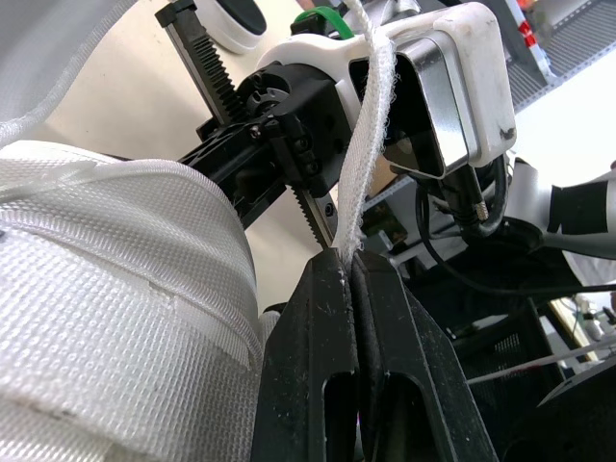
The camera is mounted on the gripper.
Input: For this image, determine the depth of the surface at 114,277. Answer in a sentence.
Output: I'd estimate 8.1 centimetres.
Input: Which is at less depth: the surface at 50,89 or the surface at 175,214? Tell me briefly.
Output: The surface at 175,214, by the look of it.
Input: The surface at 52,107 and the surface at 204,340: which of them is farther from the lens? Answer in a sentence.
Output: That's the surface at 52,107.
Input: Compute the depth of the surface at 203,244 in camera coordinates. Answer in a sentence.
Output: The depth is 10.4 centimetres.
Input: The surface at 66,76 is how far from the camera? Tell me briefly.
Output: Estimated at 13.4 centimetres.
